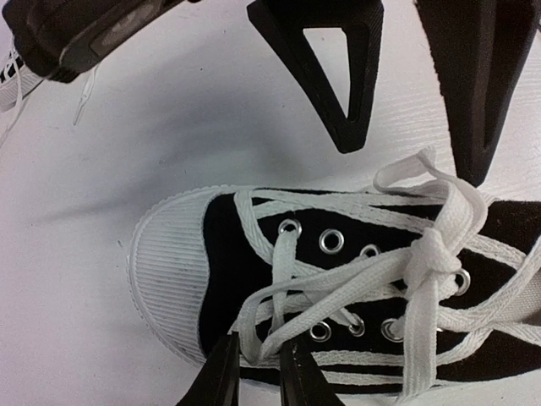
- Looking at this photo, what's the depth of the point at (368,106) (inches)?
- 4.9 in
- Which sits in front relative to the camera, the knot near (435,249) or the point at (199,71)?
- The knot near (435,249)
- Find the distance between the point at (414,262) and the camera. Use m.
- 0.068 m
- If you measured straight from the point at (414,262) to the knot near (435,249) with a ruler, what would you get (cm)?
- 0.7 cm
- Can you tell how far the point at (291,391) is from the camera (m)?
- 0.062 m
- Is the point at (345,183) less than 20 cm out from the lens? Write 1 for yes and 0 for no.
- 1
